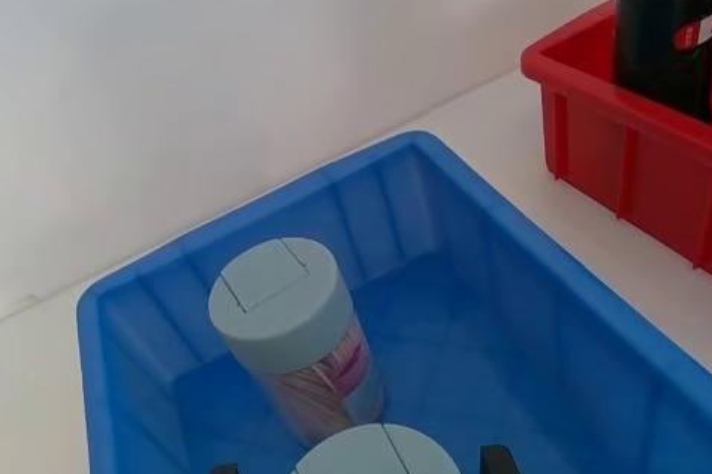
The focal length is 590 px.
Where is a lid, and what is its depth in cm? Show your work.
Pixel: (278, 304)
Edge pixels: (222, 335), (340, 276)
Apparent size = √((340 - 222)² + (335 - 276)²) = 132 px
Actual size ≈ 4.4 cm
Distance = focal length × actual size / apparent size = 590 × 4.4 / 132 = 19.7 cm
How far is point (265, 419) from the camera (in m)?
0.275
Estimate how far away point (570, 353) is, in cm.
21.3
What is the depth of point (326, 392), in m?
0.217
